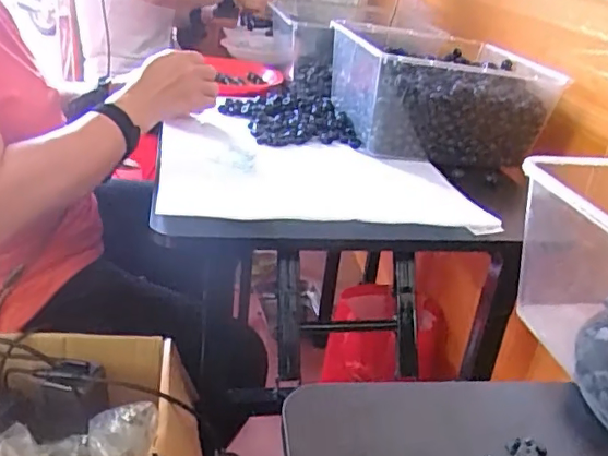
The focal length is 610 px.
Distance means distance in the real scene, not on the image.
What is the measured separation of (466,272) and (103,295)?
1.076 meters

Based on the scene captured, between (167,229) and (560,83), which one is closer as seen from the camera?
(167,229)

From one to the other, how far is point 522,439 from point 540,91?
2.143ft

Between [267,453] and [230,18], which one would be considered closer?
[267,453]

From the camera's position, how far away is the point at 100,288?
918 mm

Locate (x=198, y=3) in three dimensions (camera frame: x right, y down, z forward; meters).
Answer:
(-0.278, -0.589, 1.608)

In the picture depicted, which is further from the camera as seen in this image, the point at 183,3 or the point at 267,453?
the point at 183,3

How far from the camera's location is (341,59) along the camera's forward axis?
1102 millimetres

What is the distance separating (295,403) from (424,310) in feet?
3.481

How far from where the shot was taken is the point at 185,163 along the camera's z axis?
80.9 cm

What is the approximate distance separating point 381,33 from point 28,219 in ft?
2.550

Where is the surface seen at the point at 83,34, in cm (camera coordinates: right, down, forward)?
(-59.0, -51.8, 163.9)

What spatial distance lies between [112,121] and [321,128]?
0.324m

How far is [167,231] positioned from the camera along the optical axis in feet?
2.026

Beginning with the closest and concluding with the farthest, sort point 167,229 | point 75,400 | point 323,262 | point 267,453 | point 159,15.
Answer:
1. point 167,229
2. point 75,400
3. point 267,453
4. point 159,15
5. point 323,262

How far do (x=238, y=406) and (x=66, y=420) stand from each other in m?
0.201

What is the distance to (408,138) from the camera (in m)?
0.898

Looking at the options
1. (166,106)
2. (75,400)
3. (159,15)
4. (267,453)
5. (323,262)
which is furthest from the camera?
(323,262)

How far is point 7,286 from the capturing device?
2.344 ft

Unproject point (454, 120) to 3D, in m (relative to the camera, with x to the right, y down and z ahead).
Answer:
(0.217, -0.155, 0.881)

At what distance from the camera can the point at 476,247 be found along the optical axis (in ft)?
2.255

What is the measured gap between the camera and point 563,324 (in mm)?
537

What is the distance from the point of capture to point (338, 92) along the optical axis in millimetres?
1102
